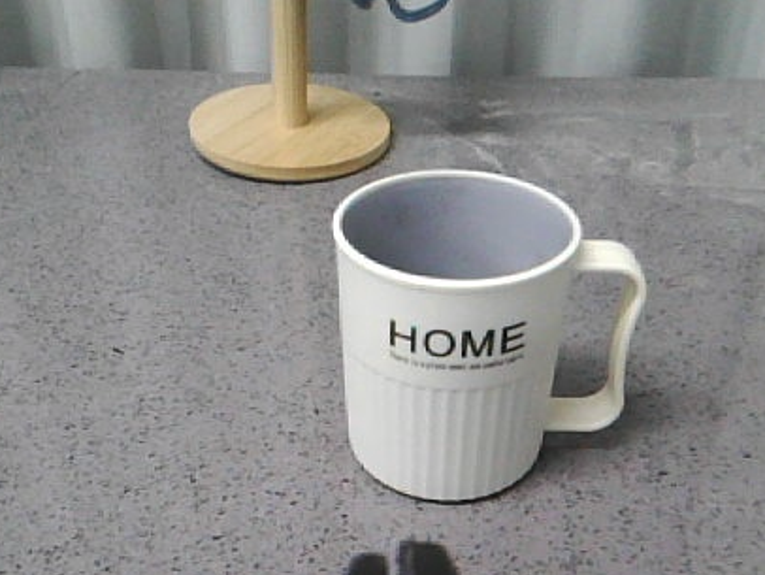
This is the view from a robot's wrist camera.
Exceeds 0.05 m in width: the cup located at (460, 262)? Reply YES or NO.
YES.

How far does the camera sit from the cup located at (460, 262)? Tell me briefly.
Looking through the camera, the cup located at (460, 262) is about 0.343 m away.

